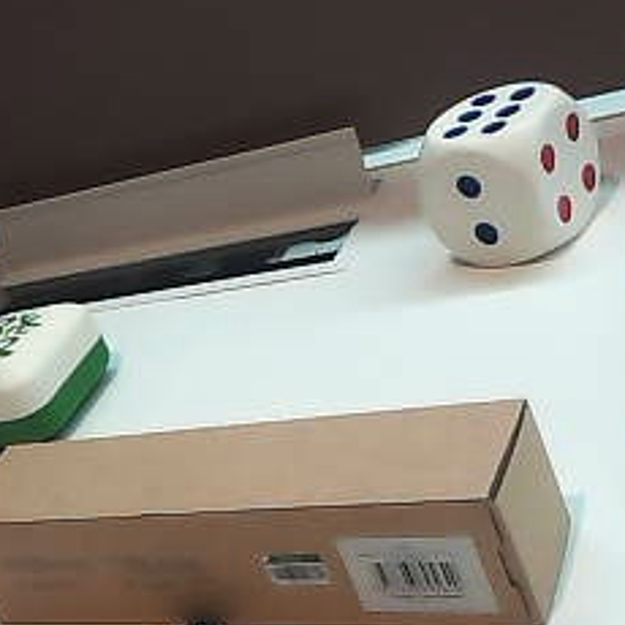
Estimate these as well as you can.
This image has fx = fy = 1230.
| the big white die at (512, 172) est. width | 11.0 cm. |
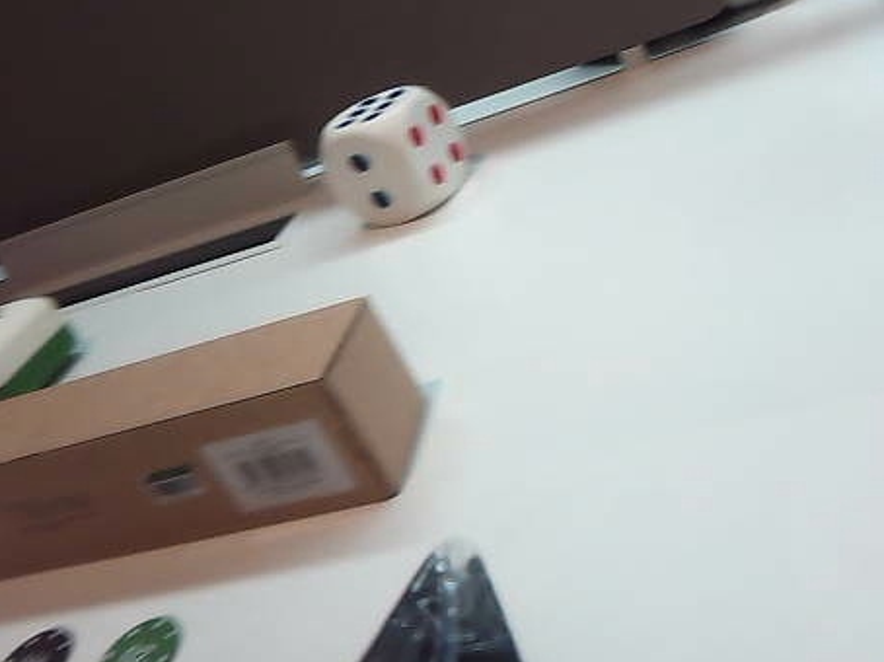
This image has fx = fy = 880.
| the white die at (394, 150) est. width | 11.2 cm. |
